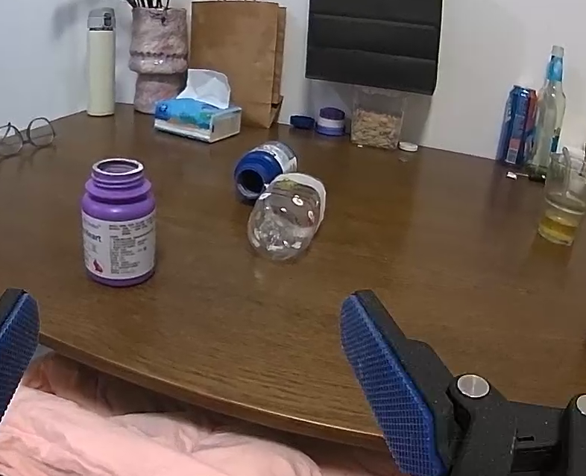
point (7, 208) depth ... 45.7 centimetres
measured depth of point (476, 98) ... 89.7 centimetres
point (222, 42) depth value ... 89.9 centimetres
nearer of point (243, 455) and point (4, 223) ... point (243, 455)
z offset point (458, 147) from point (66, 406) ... 64.7 centimetres
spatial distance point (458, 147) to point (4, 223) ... 87.7 centimetres
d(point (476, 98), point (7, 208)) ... 89.1 centimetres
